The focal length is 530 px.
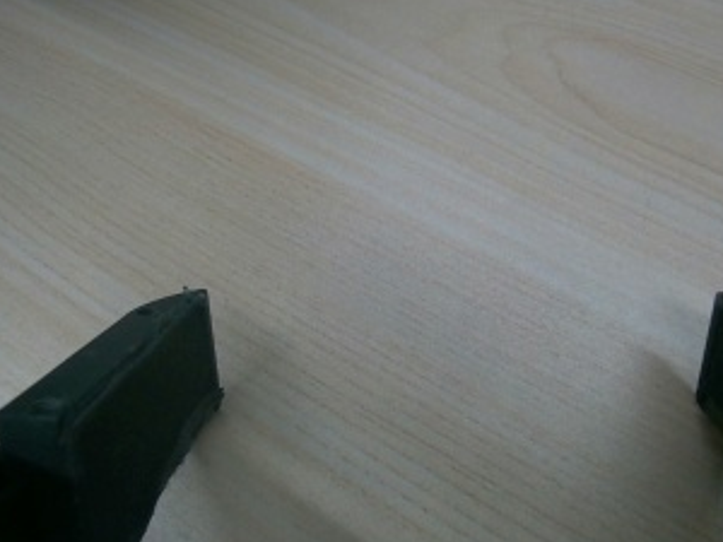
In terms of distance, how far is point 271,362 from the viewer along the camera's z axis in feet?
0.339

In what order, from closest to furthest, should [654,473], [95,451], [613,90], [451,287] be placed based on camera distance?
[95,451] < [654,473] < [451,287] < [613,90]

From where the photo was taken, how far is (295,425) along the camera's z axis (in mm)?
97

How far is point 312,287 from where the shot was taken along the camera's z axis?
0.362ft

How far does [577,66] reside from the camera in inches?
5.33

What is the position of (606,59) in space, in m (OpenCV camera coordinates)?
(0.066, -0.057, 0.136)

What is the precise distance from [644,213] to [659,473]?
2.21 inches

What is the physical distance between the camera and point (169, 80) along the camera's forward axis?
0.468ft

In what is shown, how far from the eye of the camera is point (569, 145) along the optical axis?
4.83 inches

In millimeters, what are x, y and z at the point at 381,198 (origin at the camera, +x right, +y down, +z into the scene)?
(5, -16, 120)

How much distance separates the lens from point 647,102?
0.128m

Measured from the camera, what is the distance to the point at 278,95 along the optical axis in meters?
0.137

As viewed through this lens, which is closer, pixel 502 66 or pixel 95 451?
pixel 95 451

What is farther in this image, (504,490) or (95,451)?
(504,490)

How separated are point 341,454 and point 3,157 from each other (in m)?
0.109

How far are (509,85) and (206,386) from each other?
0.341 ft

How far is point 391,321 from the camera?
105 millimetres

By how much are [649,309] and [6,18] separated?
0.187 metres

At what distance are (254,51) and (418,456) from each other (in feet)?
0.374

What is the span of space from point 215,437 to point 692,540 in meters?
0.084

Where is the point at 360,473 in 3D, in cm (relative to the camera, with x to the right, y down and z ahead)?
(0.0, 3.6, 9.2)

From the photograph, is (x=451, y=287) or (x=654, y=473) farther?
(x=451, y=287)

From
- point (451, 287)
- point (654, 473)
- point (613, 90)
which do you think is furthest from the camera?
point (613, 90)
